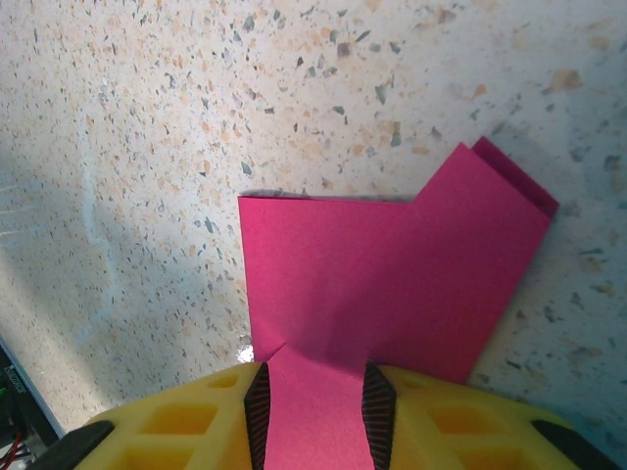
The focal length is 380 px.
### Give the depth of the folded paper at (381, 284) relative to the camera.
around 8.3 centimeters

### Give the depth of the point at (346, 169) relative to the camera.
around 8.4 centimeters

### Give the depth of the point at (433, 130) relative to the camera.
around 7.0 centimeters

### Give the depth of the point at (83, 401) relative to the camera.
around 25.9 centimeters

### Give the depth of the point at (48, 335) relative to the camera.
around 27.8 centimeters

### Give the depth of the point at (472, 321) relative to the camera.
around 7.2 centimeters

